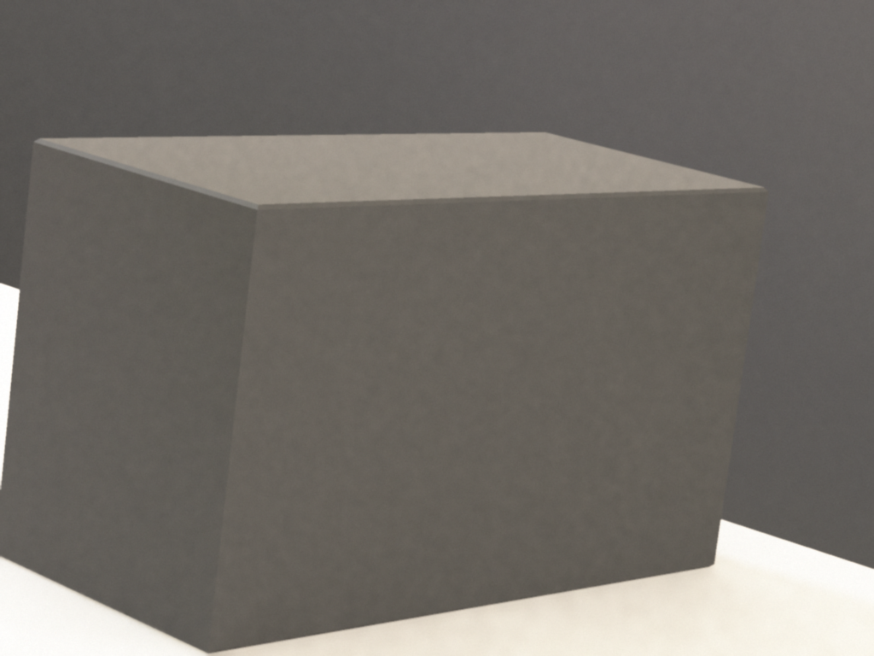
What is the true 3D distance from the point at (315, 437) to the box at pixel (369, 374)?
16 millimeters
distance the point at (31, 603) and the point at (44, 532)
20 millimeters
Let me know the depth of the box at pixel (369, 374).
A) 558 millimeters B) 317 millimeters
A
Can you tell how far the point at (73, 561) is from the camera?
A) 572 millimeters B) 157 millimeters C) 300 millimeters D) 1091 millimeters
A
Compute the depth of the point at (315, 437) in camera coordinates.
A) 552 millimeters B) 210 millimeters C) 130 millimeters D) 341 millimeters
A
Tell me the distance from the camera to the point at (229, 128).
A) 1022 millimeters B) 1556 millimeters
A
